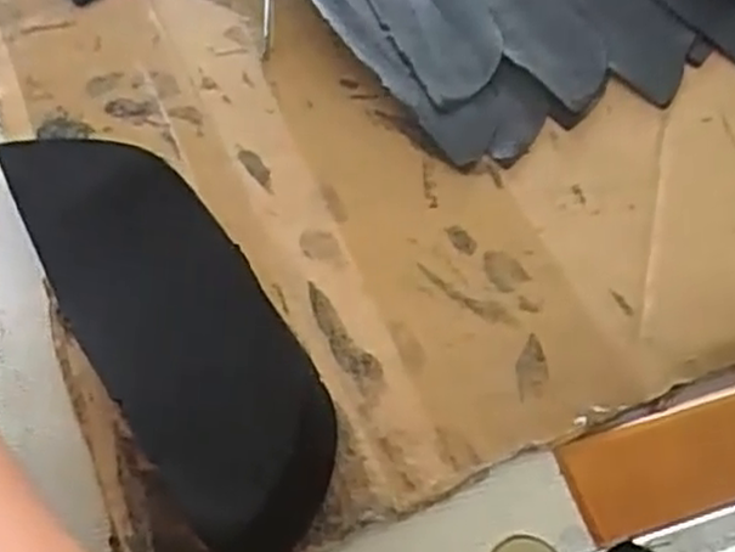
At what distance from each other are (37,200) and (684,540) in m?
0.21

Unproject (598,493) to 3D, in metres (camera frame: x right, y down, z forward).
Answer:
(0.063, 0.059, 0.239)

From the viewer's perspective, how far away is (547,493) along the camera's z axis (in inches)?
9.35

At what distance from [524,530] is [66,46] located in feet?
0.80

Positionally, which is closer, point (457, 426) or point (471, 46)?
point (457, 426)

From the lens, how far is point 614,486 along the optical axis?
23.9cm

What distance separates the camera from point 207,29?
35.0 cm

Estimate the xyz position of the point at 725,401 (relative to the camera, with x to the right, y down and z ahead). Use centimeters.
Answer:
(10.1, 3.6, 24.7)

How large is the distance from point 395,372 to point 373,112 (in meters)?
0.11

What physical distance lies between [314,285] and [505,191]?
0.08 meters

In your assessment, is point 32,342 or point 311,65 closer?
point 32,342

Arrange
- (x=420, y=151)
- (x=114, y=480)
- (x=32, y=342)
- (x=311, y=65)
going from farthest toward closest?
(x=311, y=65)
(x=420, y=151)
(x=32, y=342)
(x=114, y=480)

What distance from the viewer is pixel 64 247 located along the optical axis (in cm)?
25.3

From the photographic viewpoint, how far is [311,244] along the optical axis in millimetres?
283

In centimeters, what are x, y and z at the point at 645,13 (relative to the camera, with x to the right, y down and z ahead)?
(11.4, -10.8, 36.0)

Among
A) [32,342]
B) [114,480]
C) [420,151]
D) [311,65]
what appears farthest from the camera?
[311,65]

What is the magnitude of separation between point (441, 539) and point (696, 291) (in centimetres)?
11.4

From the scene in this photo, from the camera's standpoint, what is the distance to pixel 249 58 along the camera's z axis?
342 mm

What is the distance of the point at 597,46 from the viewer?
1.133ft

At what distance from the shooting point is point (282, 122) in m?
0.32

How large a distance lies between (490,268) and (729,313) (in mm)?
74

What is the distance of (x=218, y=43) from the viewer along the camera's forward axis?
0.34m

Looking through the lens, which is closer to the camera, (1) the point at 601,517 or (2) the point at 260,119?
(1) the point at 601,517
